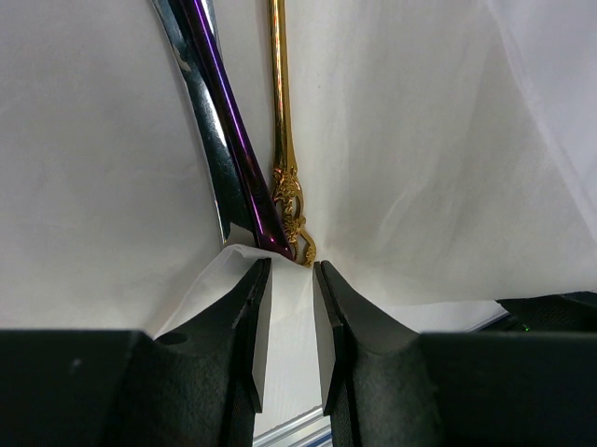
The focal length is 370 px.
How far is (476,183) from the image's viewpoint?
197mm

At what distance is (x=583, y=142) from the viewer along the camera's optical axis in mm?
234

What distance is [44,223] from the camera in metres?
0.106

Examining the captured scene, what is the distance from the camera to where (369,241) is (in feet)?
0.603

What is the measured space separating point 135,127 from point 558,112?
0.216 meters

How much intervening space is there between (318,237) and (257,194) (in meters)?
0.046

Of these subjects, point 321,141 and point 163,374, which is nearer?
point 163,374

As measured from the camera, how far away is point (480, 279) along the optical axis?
0.260m

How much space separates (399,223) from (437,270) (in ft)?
0.208

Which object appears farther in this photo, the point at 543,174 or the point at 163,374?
the point at 543,174

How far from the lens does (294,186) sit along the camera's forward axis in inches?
5.48

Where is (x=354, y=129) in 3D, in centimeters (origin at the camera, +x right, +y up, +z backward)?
(2.1, 3.7, -14.0)

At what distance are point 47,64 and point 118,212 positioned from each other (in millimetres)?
45

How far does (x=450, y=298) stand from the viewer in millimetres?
265

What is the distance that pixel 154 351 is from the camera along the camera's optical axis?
3.7 cm

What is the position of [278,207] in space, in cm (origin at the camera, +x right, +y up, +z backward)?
(-0.8, 0.7, -14.2)

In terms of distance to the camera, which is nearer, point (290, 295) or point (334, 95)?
point (334, 95)
